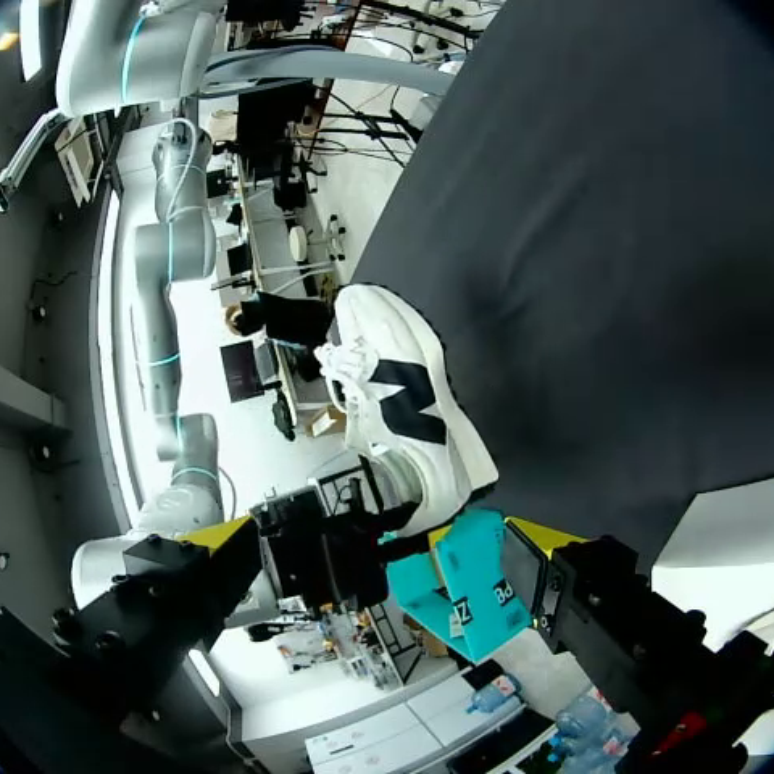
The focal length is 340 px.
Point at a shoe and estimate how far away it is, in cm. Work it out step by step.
Position in the image: (400, 403)
Endpoints: (347, 426), (447, 382)
Apparent size = sqrt((447 - 347)^2 + (426 - 382)^2) = 109 px
Real size ≈ 12.1 cm
Distance = focal length * real size / apparent size = 340 * 12.1 / 109 = 37.7 cm
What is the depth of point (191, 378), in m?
3.16
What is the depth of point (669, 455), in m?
0.28
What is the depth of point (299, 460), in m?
3.33
